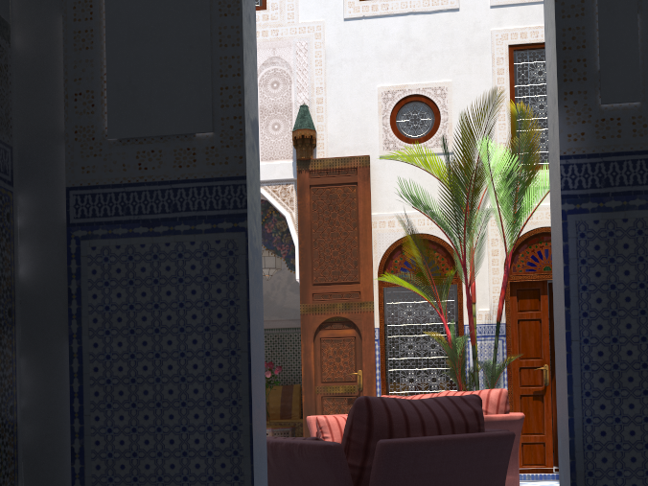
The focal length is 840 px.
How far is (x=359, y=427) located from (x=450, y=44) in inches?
192

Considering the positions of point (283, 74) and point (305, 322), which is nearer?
point (305, 322)

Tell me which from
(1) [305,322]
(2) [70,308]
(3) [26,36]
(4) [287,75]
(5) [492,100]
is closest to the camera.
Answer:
(2) [70,308]

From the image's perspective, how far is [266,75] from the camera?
22.8ft

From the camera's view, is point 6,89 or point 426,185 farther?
point 426,185

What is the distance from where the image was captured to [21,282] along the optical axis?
203 centimetres

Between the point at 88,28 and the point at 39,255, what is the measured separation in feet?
1.82

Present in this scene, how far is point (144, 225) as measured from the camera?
200 cm

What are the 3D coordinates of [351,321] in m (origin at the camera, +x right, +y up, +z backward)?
(0.21, -0.61, -6.49)

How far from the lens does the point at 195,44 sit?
2053 mm

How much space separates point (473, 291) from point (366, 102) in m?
1.88

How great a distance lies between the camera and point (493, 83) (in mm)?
6722

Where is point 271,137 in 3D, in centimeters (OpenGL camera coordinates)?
(-42, 82, -687)

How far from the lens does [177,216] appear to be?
199 cm

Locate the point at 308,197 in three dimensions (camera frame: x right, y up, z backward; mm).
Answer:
(-125, 342, -6685)

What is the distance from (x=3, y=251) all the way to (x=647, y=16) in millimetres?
1539

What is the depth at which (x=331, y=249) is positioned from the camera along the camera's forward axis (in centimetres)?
659

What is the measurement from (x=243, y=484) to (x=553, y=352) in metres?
5.00

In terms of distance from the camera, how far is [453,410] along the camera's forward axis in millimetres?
2694

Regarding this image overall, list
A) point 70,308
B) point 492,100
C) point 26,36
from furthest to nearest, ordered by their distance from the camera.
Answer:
point 492,100, point 26,36, point 70,308

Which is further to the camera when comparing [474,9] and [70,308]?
[474,9]

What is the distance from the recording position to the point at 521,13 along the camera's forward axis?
680 cm

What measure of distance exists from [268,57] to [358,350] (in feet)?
8.01
